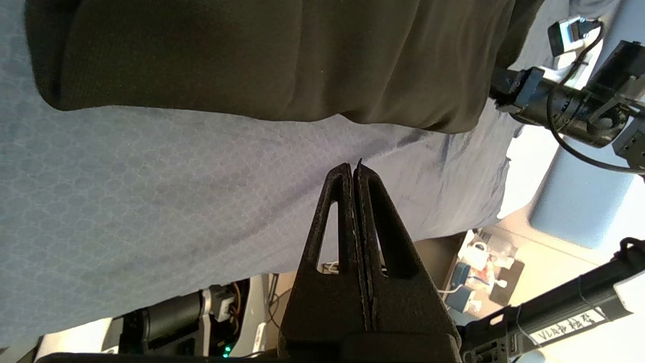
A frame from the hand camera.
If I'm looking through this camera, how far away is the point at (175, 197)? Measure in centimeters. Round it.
18 centimeters
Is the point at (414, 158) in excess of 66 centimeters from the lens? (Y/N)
N
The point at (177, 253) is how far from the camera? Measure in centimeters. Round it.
20 centimeters
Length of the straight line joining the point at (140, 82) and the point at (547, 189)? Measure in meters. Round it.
1.65 meters
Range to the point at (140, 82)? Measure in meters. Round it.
0.11 meters
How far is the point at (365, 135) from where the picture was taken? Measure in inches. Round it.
12 inches
